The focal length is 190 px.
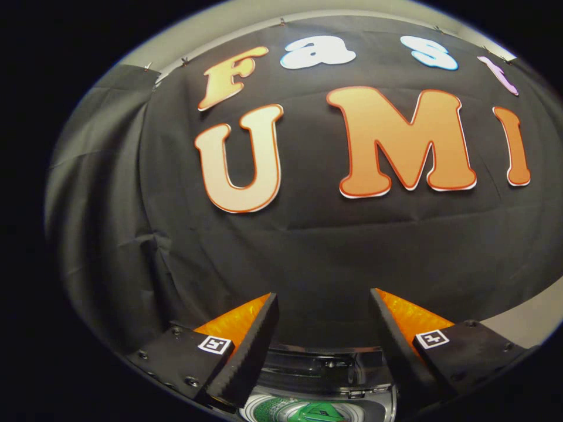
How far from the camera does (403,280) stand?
15.60 inches

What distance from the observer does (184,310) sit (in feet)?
1.981

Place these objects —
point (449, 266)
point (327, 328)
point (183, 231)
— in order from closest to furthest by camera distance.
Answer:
point (449, 266) < point (327, 328) < point (183, 231)

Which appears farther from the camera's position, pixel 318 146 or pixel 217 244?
pixel 217 244

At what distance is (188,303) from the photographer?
0.617m

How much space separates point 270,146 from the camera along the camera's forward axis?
462 mm

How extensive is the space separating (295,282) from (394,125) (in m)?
0.538

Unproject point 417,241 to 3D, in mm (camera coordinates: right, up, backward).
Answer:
(318, -83, -369)

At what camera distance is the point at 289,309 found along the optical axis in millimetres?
547

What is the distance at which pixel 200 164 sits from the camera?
0.571 meters

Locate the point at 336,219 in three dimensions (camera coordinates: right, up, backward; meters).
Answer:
(0.128, -0.022, -0.433)

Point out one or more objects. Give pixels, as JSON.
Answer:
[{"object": "washing machine", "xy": [322, 380]}]

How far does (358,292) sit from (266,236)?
308 mm

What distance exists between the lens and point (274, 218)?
494mm

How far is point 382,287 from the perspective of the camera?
422 millimetres

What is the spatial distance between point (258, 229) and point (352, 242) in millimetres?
250

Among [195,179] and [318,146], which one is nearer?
[318,146]

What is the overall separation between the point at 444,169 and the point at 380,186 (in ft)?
0.555
